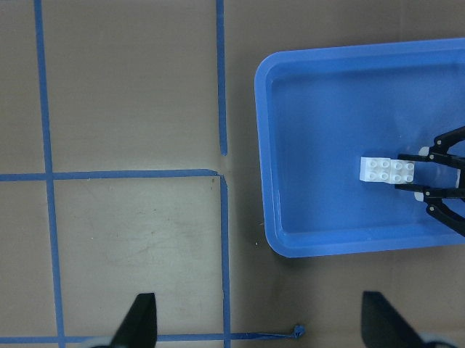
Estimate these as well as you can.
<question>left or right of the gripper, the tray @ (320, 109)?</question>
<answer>right</answer>
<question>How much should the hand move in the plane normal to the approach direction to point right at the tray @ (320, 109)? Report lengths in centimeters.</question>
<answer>right 10.4 centimeters, up 11.5 centimeters</answer>
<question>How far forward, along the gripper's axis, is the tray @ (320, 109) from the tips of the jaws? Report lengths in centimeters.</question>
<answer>30.8 centimeters</answer>
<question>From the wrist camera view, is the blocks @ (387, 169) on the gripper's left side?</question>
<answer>no</answer>
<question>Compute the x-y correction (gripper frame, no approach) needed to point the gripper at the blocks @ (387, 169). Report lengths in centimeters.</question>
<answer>right 18.9 centimeters, up 3.5 centimeters</answer>
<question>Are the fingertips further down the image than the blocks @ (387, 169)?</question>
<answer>yes</answer>
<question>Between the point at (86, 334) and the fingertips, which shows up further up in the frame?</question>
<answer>the fingertips</answer>
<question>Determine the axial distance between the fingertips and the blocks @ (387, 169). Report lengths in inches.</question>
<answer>11.3 inches</answer>
